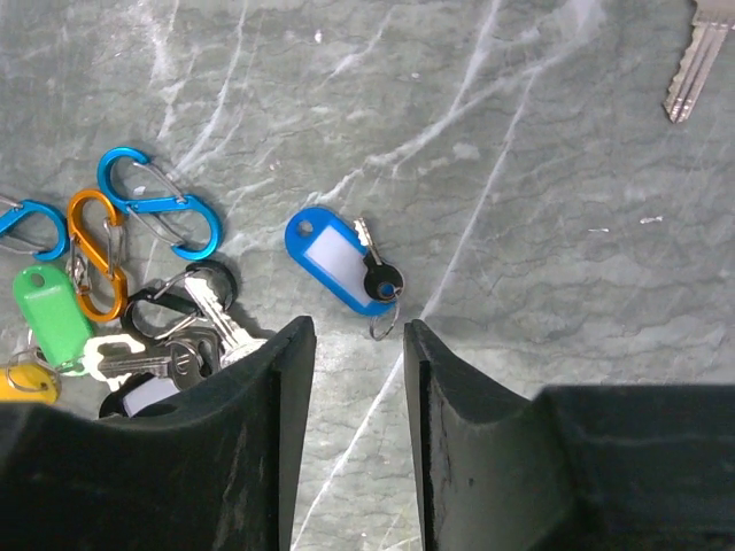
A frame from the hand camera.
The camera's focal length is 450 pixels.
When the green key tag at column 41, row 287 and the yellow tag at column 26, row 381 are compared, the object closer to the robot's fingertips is the green key tag.
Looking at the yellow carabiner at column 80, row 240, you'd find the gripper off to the right in this shot.
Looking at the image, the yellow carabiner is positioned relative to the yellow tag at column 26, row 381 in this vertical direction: up.
